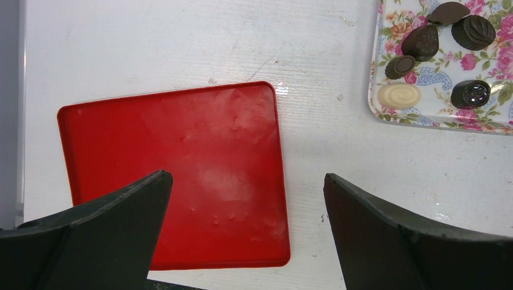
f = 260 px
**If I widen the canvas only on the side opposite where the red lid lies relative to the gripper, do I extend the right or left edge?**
right

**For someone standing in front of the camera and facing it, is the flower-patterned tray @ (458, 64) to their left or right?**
left

